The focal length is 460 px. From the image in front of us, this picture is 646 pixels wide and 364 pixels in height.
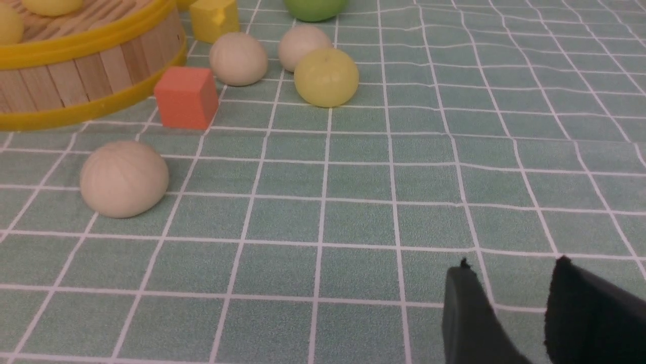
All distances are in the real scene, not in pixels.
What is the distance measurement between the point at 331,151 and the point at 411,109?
0.302 ft

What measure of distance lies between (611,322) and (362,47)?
432 millimetres

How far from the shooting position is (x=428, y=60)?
1.509 feet

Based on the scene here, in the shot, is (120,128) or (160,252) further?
(120,128)

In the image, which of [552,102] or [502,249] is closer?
[502,249]

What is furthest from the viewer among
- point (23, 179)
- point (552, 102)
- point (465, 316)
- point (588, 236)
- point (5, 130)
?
point (552, 102)

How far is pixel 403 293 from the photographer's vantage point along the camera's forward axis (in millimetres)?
257

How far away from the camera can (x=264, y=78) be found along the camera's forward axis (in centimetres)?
43.3

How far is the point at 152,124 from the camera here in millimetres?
375

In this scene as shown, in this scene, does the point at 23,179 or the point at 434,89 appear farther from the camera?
the point at 434,89

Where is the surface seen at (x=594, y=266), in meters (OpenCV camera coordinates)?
(0.155, 0.045, 0.272)

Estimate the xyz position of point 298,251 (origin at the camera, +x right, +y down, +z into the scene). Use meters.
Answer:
(-0.021, 0.037, 0.279)

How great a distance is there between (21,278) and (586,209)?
353mm

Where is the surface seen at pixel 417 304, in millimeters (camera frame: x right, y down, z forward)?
(47, 63, 252)

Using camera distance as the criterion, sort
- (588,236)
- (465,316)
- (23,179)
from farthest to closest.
1. (23,179)
2. (588,236)
3. (465,316)

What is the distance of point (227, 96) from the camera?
40.9cm

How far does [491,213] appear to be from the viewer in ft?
0.997

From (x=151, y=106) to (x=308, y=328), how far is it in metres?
0.252

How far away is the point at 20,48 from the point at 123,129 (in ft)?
0.284

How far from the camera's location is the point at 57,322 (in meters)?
0.243

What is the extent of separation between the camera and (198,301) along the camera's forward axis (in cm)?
25.3

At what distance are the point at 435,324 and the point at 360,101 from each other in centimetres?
22.3

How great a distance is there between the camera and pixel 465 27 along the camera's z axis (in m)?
0.514
